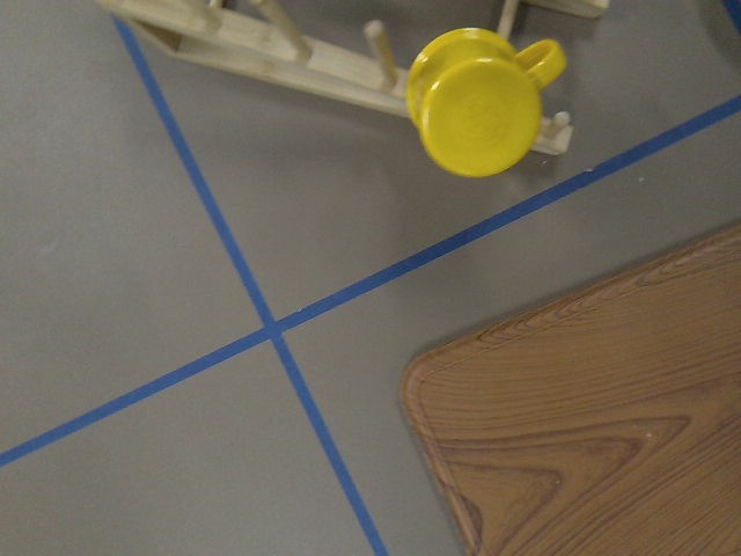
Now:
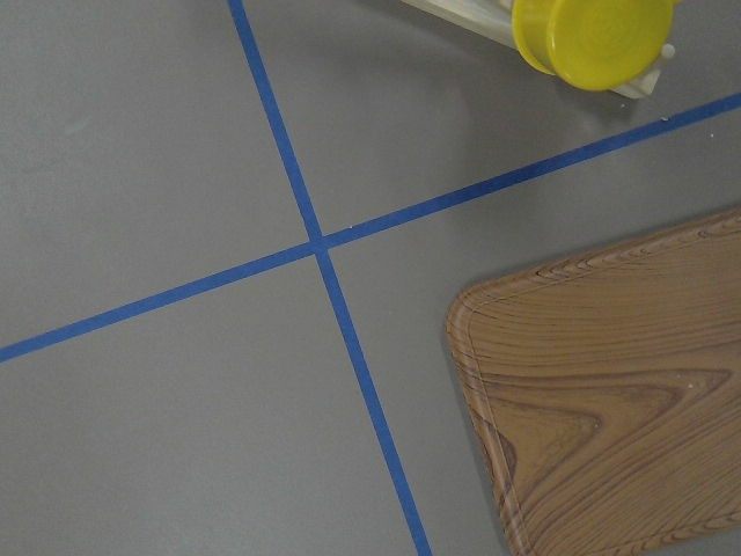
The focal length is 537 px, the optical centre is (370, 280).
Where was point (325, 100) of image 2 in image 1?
[262, 195]
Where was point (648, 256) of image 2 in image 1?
[587, 310]
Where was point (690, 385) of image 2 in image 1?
[649, 434]
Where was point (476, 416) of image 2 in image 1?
[438, 481]
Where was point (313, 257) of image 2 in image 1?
[269, 342]
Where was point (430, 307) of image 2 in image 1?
[383, 379]
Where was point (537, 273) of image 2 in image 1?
[479, 338]
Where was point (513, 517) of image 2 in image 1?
out of view
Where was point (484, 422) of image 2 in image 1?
[446, 486]
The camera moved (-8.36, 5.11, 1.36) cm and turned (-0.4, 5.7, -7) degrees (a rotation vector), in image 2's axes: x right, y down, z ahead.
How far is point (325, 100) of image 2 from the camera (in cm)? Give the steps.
Same point in image 1: (262, 195)
Lens distortion: small
Corrected for the turn = (262, 195) rotated by (0.4, -5.7, 7) degrees = (217, 173)
Parallax in x = 217 - 325 = -108 px
Pixels from centre = 217 - 370 = -153 px
Depth = (focal length × move right - pixels from centre × move ahead) / parallax = (537 × (-8.36) - (-153) × 1.36) / (-108) = (-4489.32 - (-208.08)) / (-108) = -4281.24 / (-108) = 39.6 cm
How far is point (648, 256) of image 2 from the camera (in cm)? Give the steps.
Same point in image 1: (587, 310)
Lens distortion: small
Corrected for the turn = (587, 310) rotated by (0.4, -5.7, 7) degrees = (522, 327)
Parallax in x = 522 - 648 = -126 px
Pixels from centre = 522 - 370 = 152 px
Depth = (focal length × move right - pixels from centre × move ahead) / parallax = (537 × (-8.36) - 152 × 1.36) / (-126) = (-4489.32 - 206.72) / (-126) = -4696.04 / (-126) = 37.3 cm
